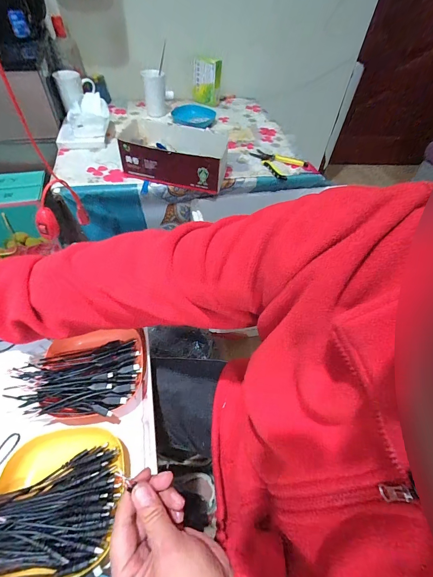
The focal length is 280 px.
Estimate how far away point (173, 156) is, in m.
0.690
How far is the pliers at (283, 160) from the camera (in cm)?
82.6
